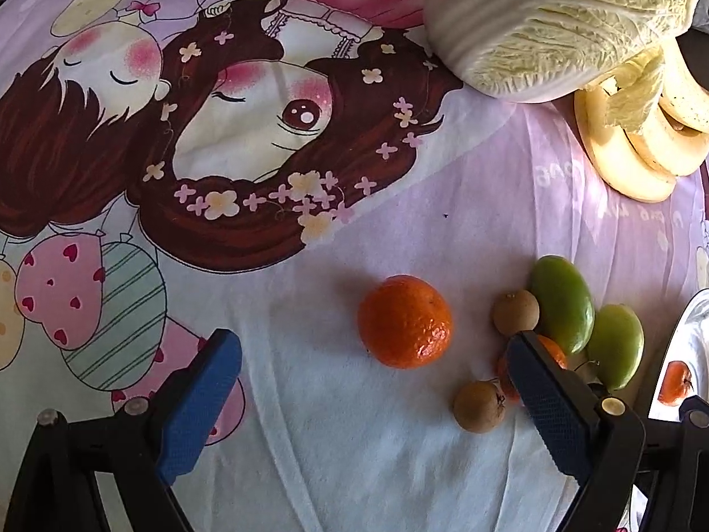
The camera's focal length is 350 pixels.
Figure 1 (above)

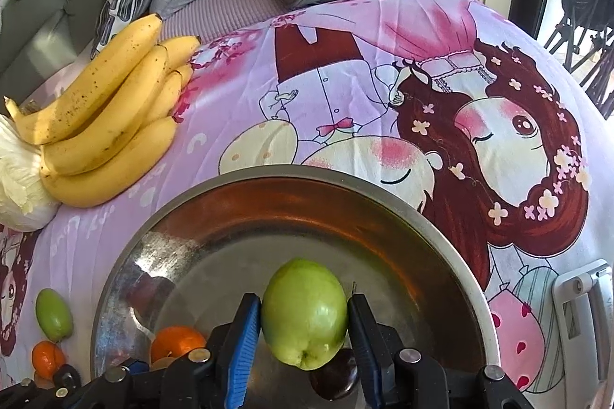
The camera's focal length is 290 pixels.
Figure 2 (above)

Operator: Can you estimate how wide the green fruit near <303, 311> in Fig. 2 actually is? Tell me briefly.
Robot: For the green fruit near <303, 311> in Fig. 2, the width is 3 cm.
